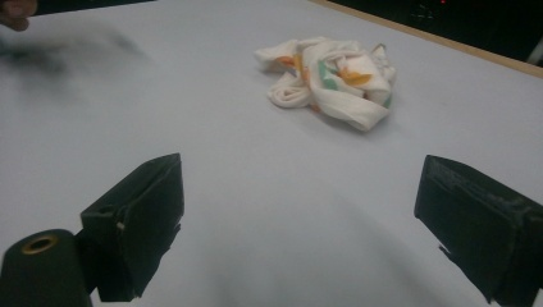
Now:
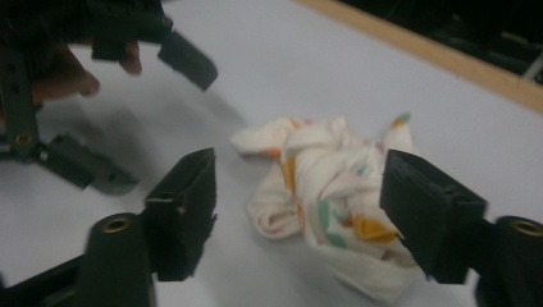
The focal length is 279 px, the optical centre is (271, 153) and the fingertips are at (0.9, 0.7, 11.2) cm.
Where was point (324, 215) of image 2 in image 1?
[322, 69]
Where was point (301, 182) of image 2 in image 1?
[307, 57]
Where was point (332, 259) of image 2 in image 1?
[327, 95]
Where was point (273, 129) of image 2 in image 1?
[286, 45]
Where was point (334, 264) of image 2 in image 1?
[329, 99]
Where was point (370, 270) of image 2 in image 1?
[353, 102]
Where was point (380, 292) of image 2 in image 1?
[360, 116]
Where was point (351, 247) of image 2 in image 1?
[340, 89]
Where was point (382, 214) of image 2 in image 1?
[360, 68]
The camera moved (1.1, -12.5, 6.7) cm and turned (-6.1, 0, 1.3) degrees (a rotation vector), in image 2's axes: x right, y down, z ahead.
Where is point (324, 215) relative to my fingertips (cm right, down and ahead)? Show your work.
Same point in image 1: (322, 69)
Lens distortion: small
With the camera's turn undone = (322, 69) rotated by (6.1, 0, -1.3) degrees = (322, 34)
Parallax in y = 34 - 215 = -181 px
Pixels from centre = 34 - 153 = -119 px
Depth = (focal length × move down - pixels from centre × move ahead) / parallax = (279 × (-12.5) - (-119) × 6.7) / (-181) = (-3487.5 - (-797.3)) / (-181) = -2690.2 / (-181) = 14.9 cm
Right of the camera = (x - centre x) × depth / focal length = (324 - 271) × 14.9 / 279 = 2.8 cm
Down from the camera = (y - centre y) × depth / focal length = (215 - 153) × 14.9 / 279 = 3.3 cm
Offset = (right, down, depth) - fingertips = (2.8, 3.3, 14.9) - (0.9, 0.7, 11.2) = (1.9, 2.6, 3.7) cm
If I closed now, would that point be between the fingertips? no
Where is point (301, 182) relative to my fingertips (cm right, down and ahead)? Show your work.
Same point in image 1: (307, 57)
Lens distortion: small
With the camera's turn undone = (307, 57) rotated by (6.1, 0, -1.3) degrees = (306, 22)
Parallax in y = 22 - 182 = -160 px
Pixels from centre = 22 - 153 = -131 px
Depth = (focal length × move down - pixels from centre × move ahead) / parallax = (279 × (-12.5) - (-131) × 6.7) / (-160) = (-3487.5 - (-877.7)) / (-160) = -2609.8 / (-160) = 16.3 cm
Right of the camera = (x - centre x) × depth / focal length = (301 - 271) × 16.3 / 279 = 1.8 cm
Down from the camera = (y - centre y) × depth / focal length = (182 - 153) × 16.3 / 279 = 1.7 cm
Offset = (right, down, depth) - fingertips = (1.8, 1.7, 16.3) - (0.9, 0.7, 11.2) = (0.9, 1.0, 5.1) cm
If I closed now, would that point be between the fingertips? no
